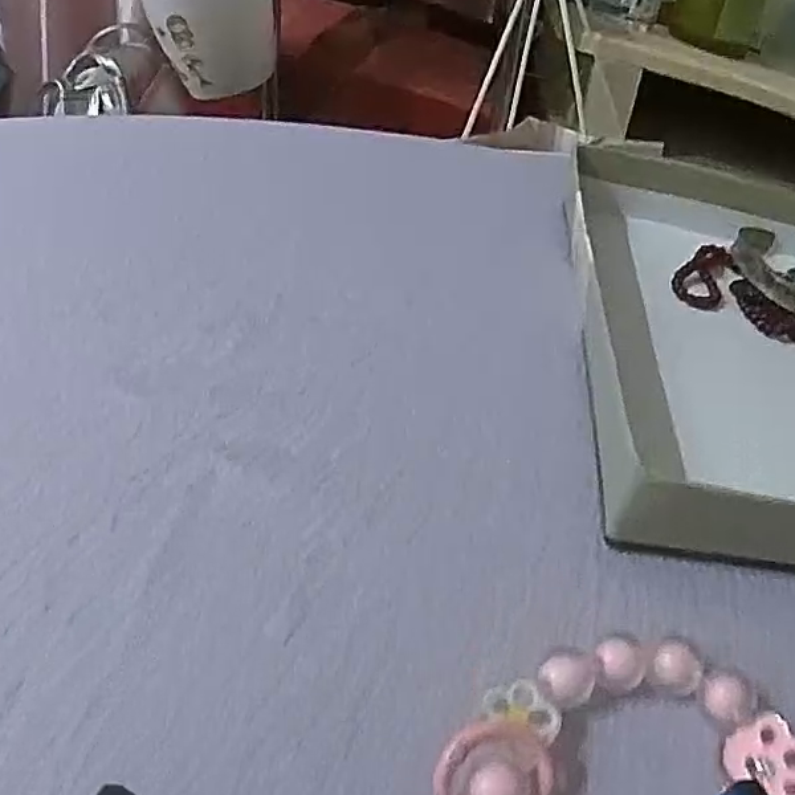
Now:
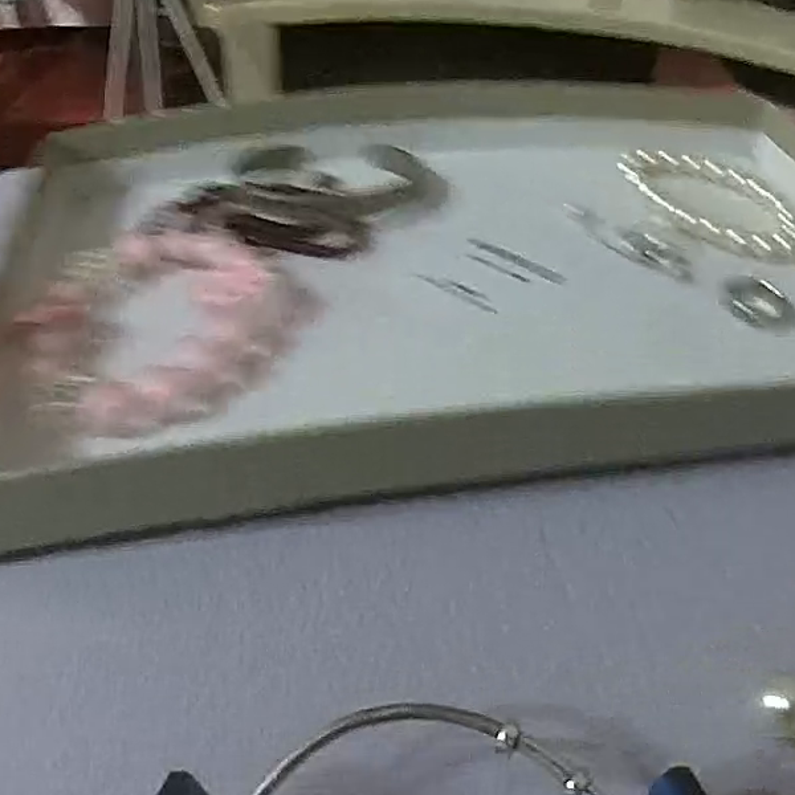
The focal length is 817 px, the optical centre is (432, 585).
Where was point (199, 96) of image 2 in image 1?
[552, 111]
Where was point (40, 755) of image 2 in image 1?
[699, 734]
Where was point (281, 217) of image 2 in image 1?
[784, 302]
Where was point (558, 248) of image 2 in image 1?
out of view
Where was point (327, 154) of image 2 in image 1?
[792, 250]
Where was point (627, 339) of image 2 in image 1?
out of view
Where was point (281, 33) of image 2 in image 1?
[642, 78]
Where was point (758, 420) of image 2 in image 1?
out of view
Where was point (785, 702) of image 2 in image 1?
out of view
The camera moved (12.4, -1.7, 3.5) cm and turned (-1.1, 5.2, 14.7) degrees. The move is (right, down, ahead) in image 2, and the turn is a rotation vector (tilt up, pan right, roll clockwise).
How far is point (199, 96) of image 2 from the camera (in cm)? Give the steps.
Match in image 1: (552, 111)
Lens distortion: too large to triangulate
Estimated depth ≈ 52.9 cm
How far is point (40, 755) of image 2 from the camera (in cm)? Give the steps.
Match in image 1: (699, 734)
Lens distortion: too large to triangulate
Estimated depth ≈ 14.0 cm
